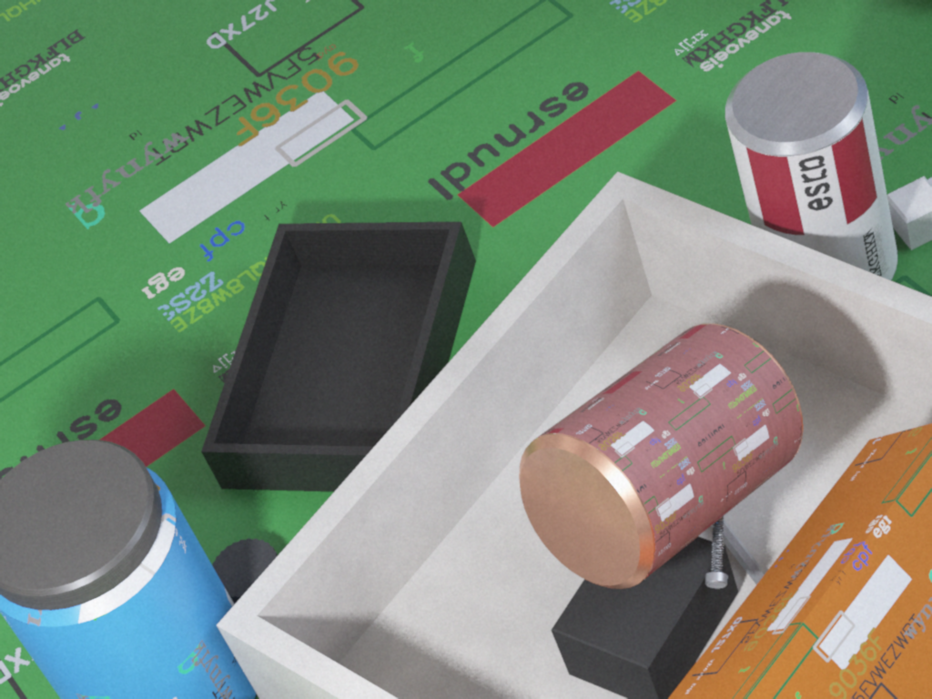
how far the block near (912,212) from the can near (813,158)
No need to be exact. Don't use digits. Eleven centimetres.
Along the viewing direction, how far away is the block near (912,212)? No need to be exact. Don't use digits. One hundred twenty-one centimetres.
What's the depth to the surface at (91,552)? No need to be exact. Don't use digits. One hundred four centimetres.
The surface at (230,264) or the can near (813,158), which one's closer? The can near (813,158).
